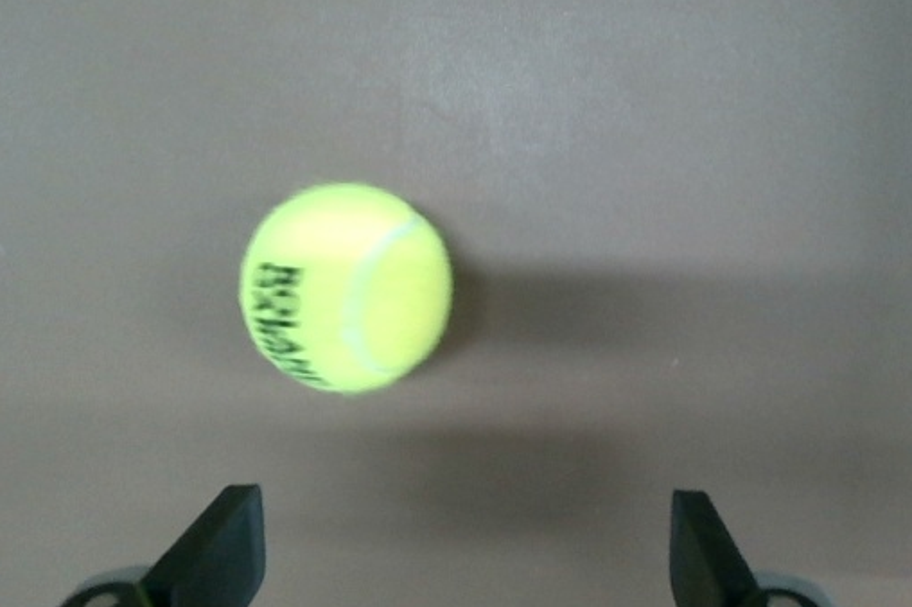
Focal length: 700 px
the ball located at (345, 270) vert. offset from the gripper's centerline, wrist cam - Up 49 mm
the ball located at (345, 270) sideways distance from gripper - Left 41 mm
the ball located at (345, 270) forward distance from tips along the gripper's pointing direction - 53 mm
